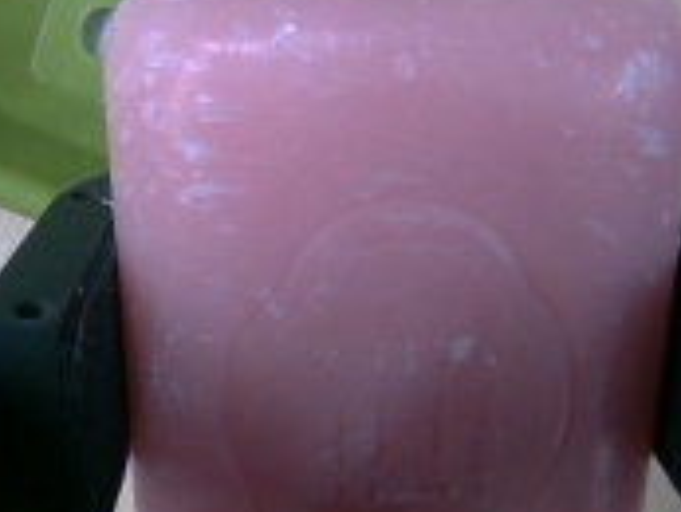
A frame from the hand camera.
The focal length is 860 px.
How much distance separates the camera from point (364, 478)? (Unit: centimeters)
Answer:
7.4
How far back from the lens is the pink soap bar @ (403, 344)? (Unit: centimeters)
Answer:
7.0
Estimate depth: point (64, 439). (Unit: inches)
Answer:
2.7
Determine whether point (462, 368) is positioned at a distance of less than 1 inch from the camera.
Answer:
no
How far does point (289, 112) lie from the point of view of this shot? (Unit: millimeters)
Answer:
66
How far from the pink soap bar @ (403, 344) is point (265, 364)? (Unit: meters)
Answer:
0.011
